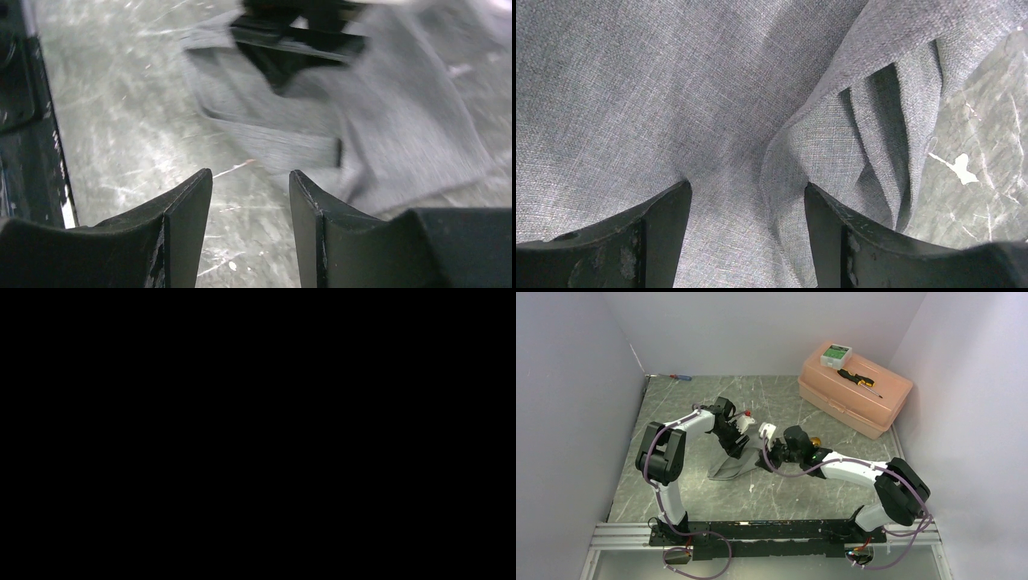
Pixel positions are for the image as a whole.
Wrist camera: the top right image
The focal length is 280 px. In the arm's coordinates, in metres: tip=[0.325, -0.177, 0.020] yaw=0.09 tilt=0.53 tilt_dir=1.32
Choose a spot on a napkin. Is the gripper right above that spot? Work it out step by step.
Napkin: at (647, 95)
Where the gripper would land: (744, 180)
Offset right in the image: about -0.044 m
Offset up in the image: about 0.050 m
Image right, in the arm's axes = (cos(yaw), sin(yaw)) = (cos(0.09), sin(0.09)) = (0.996, 0.090)
Image up, in the arm's axes = (-sin(yaw), cos(yaw)) = (-0.090, 0.996)
Move = offset right * image right + offset up * image up = -0.044 * (0.996, 0.090) + 0.050 * (-0.090, 0.996) = (-0.048, 0.046) m
New position = tip + move = (0.325, -0.177) + (-0.048, 0.046) = (0.277, -0.131) m
Distance to move = sqrt((-0.048)^2 + 0.046^2) = 0.066 m
Lined up (within 0.02 m)? 0.066 >= 0.02, so no
